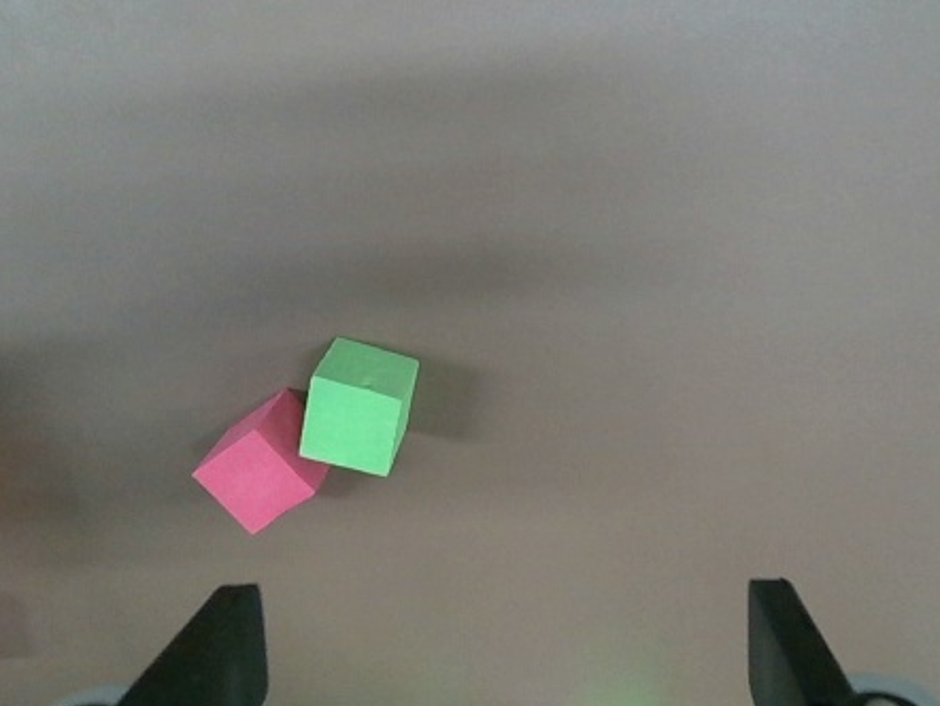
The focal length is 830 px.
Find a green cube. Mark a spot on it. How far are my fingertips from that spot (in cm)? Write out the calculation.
Where the fingertips would meet: pixel (508, 594), depth ≈ 16.4 cm
Green cube: pixel (360, 392), depth ≈ 51.6 cm
Ahead = object depth - fingertip depth = 51.6 - 16.4 = 35.2 cm
Right of the fingertips ≈ -11.6 cm
Down from the fingertips ≈ 0.1 cm
Total distance = √(ahead² + right² + down²) = √(35.2² + (-11.6)² + 0.1²) = 37.1 cm
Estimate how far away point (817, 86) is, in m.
0.50
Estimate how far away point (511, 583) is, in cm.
63.4
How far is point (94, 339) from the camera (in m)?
0.57
